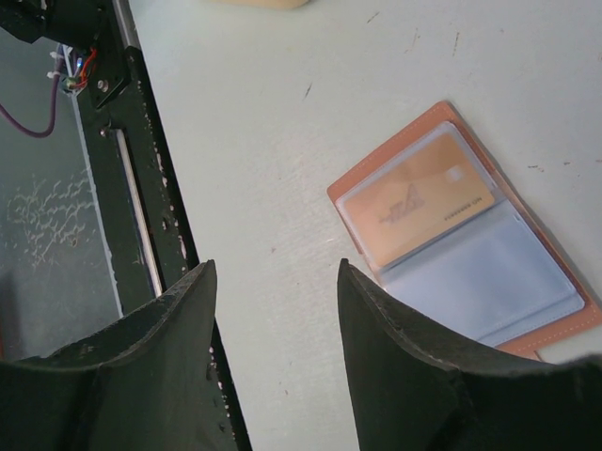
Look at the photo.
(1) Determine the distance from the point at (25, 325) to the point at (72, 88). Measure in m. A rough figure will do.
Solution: 0.35m
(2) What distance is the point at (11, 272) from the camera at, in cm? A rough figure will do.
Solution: 60cm
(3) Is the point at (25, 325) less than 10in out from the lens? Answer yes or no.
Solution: No
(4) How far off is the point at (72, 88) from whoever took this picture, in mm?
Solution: 504mm
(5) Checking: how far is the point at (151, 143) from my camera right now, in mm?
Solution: 432mm
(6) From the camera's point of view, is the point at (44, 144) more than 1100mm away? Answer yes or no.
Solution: No
